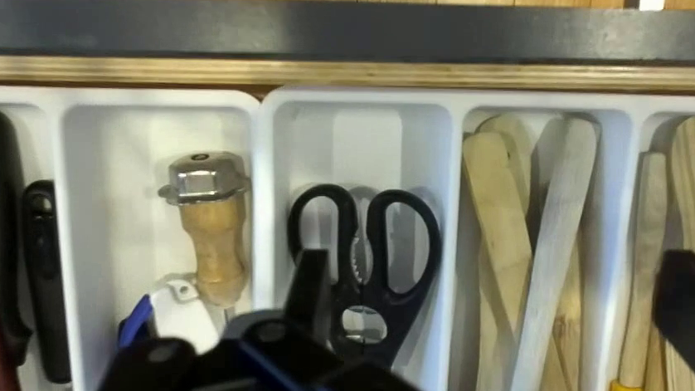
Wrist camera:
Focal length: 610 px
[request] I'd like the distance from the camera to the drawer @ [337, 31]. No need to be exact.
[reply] Approximately 28 cm.
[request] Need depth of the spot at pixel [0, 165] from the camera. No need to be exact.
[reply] Approximately 33 cm.
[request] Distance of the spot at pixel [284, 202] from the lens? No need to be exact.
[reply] Approximately 33 cm.
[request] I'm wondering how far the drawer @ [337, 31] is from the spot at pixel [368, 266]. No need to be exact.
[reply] Approximately 14 cm.
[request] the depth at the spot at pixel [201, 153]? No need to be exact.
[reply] Approximately 33 cm.
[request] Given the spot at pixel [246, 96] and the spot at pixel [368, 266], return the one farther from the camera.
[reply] The spot at pixel [368, 266].
